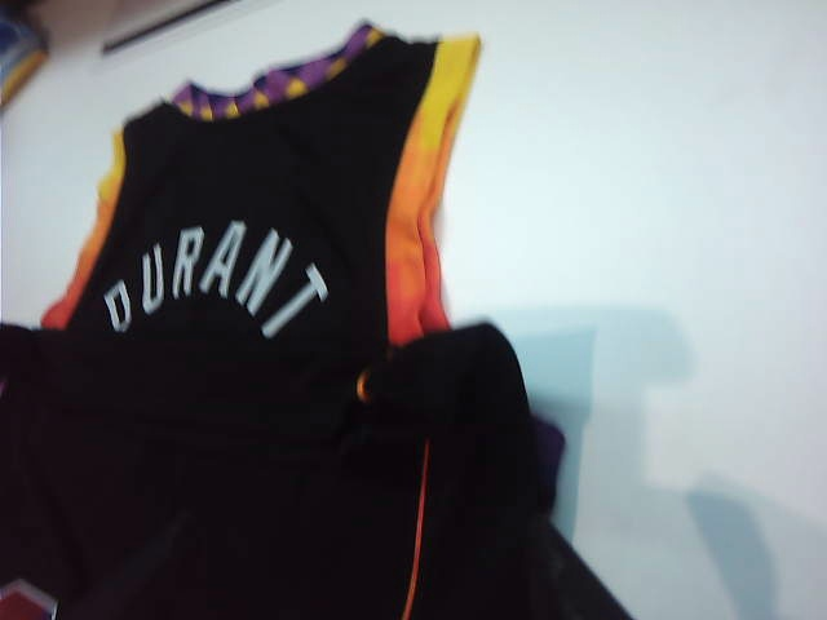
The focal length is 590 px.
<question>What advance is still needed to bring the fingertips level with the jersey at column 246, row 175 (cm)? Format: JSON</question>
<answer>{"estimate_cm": 27.5}</answer>
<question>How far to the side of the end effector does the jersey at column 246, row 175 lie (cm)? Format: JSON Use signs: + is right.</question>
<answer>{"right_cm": -10.0}</answer>
